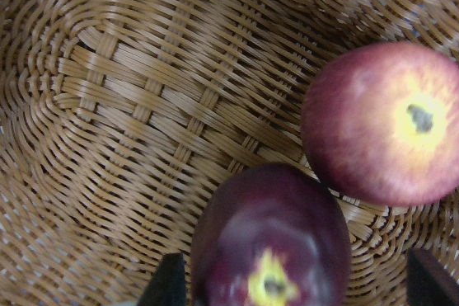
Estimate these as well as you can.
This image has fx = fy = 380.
Is it true that the apple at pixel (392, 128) is anywhere but the left half of the image?
Answer:
yes
If this image were projected onto a see-through screen, is the apple on the left or right for viewers behind the screen?
Answer:
left
